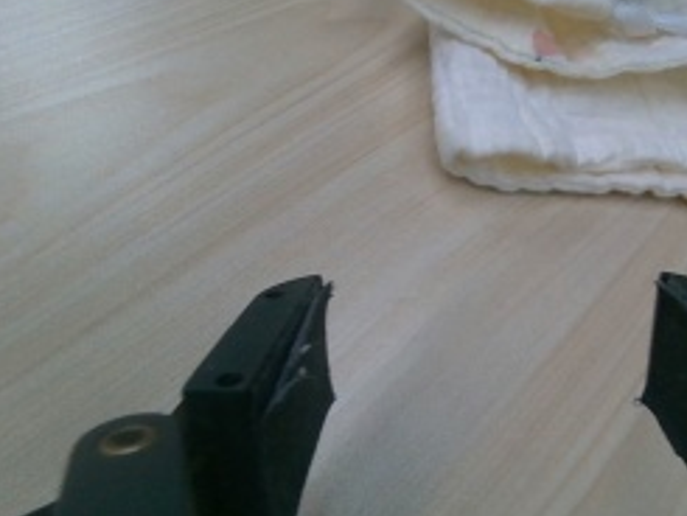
**What is the distance between the camera and the spot at <21, 253>? Tell me briefly.**
0.17 metres.

**How far is the spot at <206, 228> from the spot at <158, 469>? Answer in a sentence.**
It's about 0.12 metres.

**Estimate the distance that separates the spot at <21, 253> and the spot at <273, 110>. Tell me briefly.**
Just about 0.08 metres.

**Which one's further back, the spot at <158, 469> or the spot at <273, 110>? Tell me briefly.**
the spot at <273, 110>

**Need depth of the spot at <206, 228> from the camera. Tell me briefly.**
0.18 metres, roughly.

